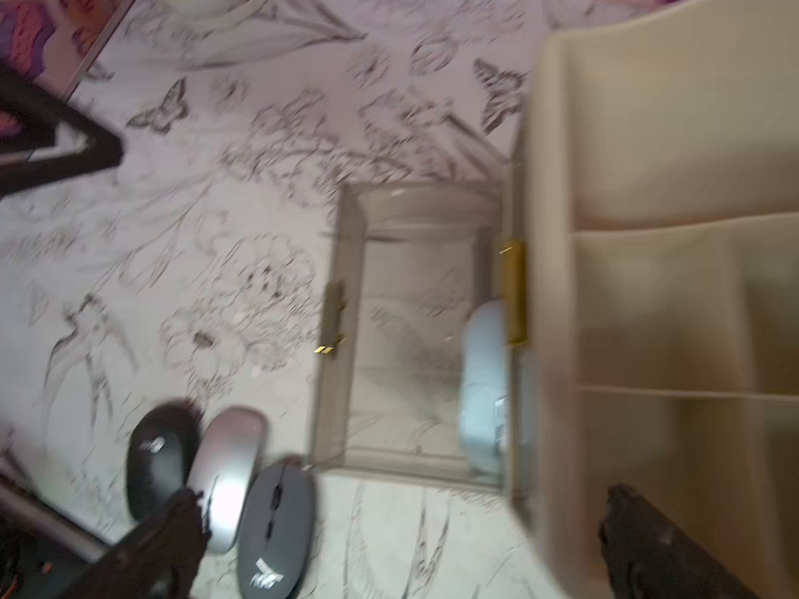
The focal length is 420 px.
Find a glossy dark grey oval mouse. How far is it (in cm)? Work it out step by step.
Position in the image: (277, 527)
Endpoints: (239, 529), (311, 540)
Span in pixels = sqrt((311 - 239)^2 + (540 - 529)^2) = 73 px
Physical span ≈ 6.2 cm
Depth = focal length * physical span / span in pixels = 420 * 6.2 / 73 = 35.7 cm
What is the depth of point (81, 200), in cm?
49.3
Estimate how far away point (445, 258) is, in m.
0.43
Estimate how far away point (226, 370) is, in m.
0.42
